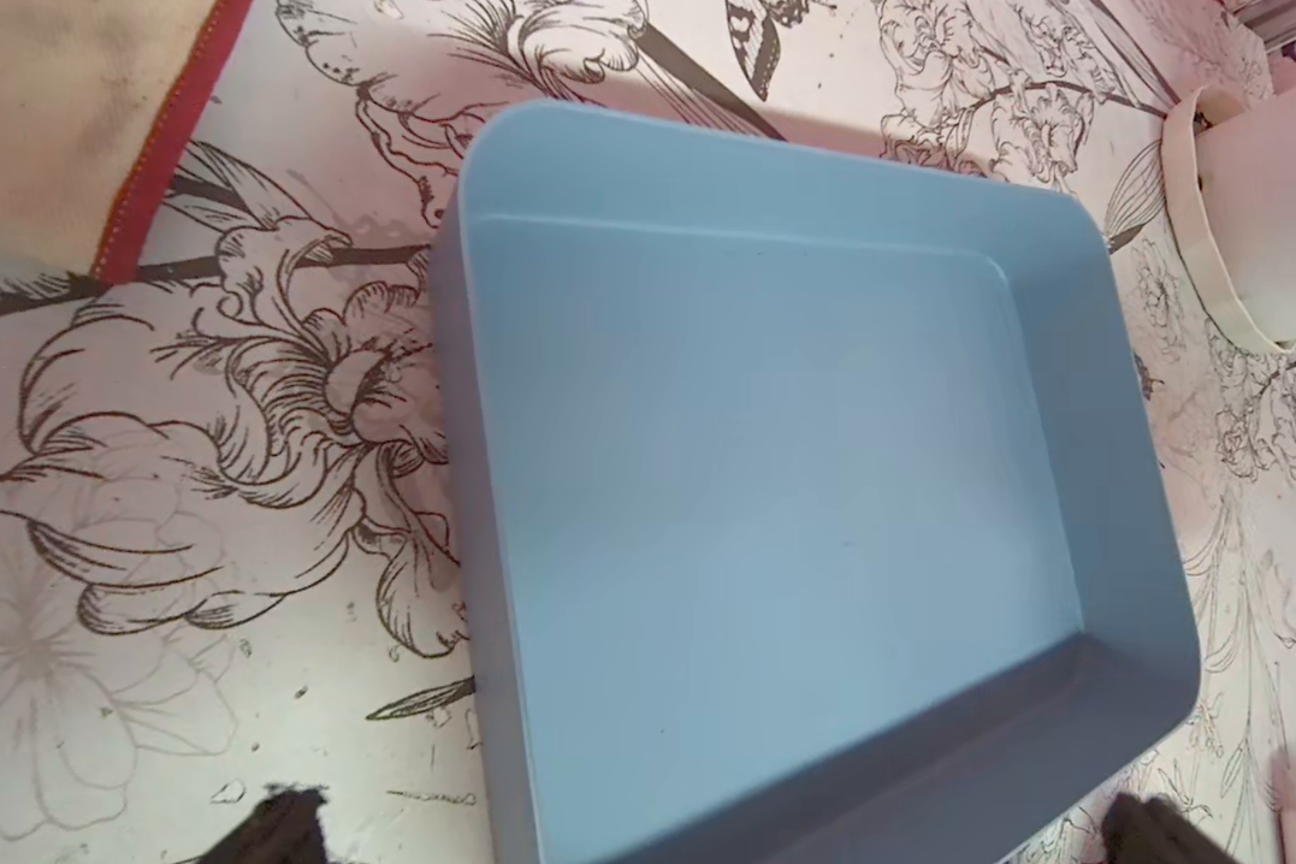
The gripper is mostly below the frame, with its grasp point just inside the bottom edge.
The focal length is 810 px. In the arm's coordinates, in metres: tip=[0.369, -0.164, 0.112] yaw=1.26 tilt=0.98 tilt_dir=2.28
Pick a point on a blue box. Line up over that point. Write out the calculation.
Blue box: at (829, 613)
Where the gripper would land: (432, 770)
Gap right in the image ~ 0.114 m
Gap up in the image ~ 0.034 m
Image right, in the arm's axes = (cos(yaw), sin(yaw)) = (cos(1.26), sin(1.26)) = (0.306, 0.952)
Image up, in the arm's axes = (-sin(yaw), cos(yaw)) = (-0.952, 0.306)
Move = gap right * image right + gap up * image up = 0.114 * (0.306, 0.952) + 0.034 * (-0.952, 0.306) = (0.003, 0.119) m
New position = tip + move = (0.369, -0.164) + (0.003, 0.119) = (0.372, -0.045) m
Length of the move = sqrt(0.003**2 + 0.119**2) = 0.119 m
Already lined up (within 0.02 m)? 0.119 >= 0.02, so no
